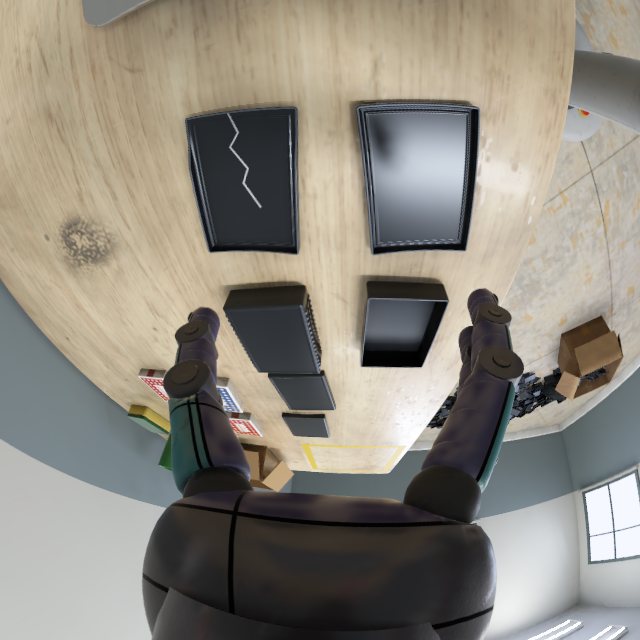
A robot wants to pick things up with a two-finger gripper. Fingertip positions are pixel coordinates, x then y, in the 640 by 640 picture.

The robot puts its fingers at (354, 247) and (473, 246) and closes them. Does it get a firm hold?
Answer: No

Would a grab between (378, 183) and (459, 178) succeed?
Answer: No

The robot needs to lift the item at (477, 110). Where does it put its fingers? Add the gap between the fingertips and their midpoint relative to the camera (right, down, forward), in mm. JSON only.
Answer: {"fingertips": [[347, 185], [486, 183]], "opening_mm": 90, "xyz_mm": [61, -84, 150]}

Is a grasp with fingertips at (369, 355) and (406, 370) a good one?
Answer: No

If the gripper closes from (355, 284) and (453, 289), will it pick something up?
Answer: Yes

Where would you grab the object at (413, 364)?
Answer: [[418, 324], [443, 325]]

